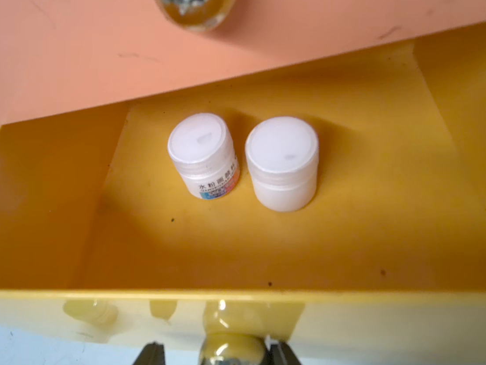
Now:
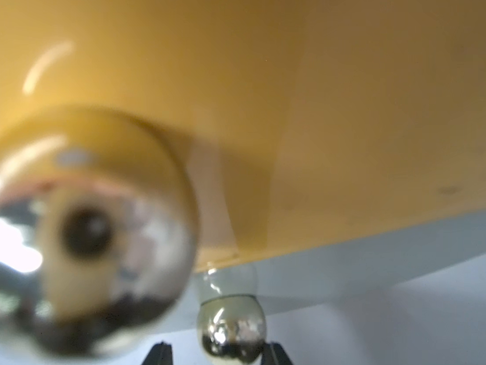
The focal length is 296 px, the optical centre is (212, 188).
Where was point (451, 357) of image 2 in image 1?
out of view
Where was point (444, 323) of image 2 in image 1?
out of view
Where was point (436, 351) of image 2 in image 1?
out of view
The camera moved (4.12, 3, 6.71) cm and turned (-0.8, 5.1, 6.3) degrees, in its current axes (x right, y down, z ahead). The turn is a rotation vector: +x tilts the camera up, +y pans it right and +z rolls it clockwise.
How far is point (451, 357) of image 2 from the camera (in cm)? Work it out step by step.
Match in image 1: out of view, so can't triangulate
Depth ~ 12.5 cm
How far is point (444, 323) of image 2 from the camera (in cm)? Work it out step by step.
Match in image 1: out of view, so can't triangulate
Depth ~ 13.0 cm
